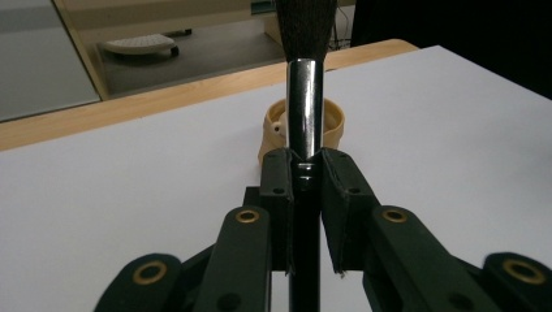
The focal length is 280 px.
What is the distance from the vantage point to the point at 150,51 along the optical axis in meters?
1.687

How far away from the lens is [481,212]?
292 millimetres

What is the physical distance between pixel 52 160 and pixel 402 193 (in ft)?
1.306

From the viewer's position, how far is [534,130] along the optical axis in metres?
0.395

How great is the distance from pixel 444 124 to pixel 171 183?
372 mm

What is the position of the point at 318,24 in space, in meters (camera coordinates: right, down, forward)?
(0.013, -0.040, 0.085)

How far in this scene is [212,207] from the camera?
0.939 ft

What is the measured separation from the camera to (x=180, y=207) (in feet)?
0.935

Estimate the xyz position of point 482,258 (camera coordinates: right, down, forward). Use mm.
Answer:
(188, 93, 256)

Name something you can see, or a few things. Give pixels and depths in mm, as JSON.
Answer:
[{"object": "cup", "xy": [332, 120], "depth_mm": 291}]

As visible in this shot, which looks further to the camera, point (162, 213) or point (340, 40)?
point (340, 40)

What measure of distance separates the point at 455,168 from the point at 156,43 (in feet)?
5.795

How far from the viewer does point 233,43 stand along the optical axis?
1.970 metres

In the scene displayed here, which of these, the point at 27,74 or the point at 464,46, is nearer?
the point at 27,74

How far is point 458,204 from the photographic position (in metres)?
0.298

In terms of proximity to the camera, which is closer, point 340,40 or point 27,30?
point 27,30

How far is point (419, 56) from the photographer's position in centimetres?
55.2

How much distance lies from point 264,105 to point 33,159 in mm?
289
